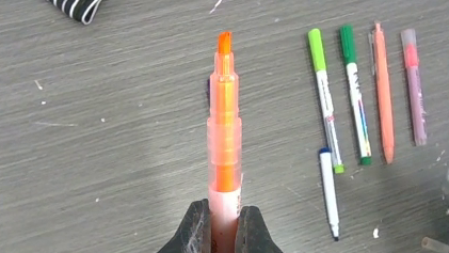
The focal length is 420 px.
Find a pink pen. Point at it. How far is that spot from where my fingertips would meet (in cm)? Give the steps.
Where the fingertips would meet: at (219, 209), depth ~ 14.9 cm
Pink pen: at (409, 36), depth ~ 42.2 cm
Ahead = object depth - fingertip depth = 42.2 - 14.9 = 27.3 cm
Right of the fingertips ~ 18.9 cm
Down from the fingertips ~ -14.4 cm
Straight-line distance = sqrt(ahead**2 + right**2 + down**2) = sqrt(27.3**2 + 18.9**2 + (-14.4)**2) = 36.2 cm
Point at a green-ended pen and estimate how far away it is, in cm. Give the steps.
Location: (347, 31)
Edges: (345, 26), (366, 163)
Span in the image = sqrt((366 - 345)**2 + (163 - 26)**2) = 139 px
True span ~ 13.7 cm
Distance from the camera = focal length * true span / span in the image = 420 * 13.7 / 139 = 41.4 cm
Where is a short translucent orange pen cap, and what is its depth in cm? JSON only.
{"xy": [223, 122], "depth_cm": 11.3}
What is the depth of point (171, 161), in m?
0.383
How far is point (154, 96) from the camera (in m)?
0.390
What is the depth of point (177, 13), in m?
0.405
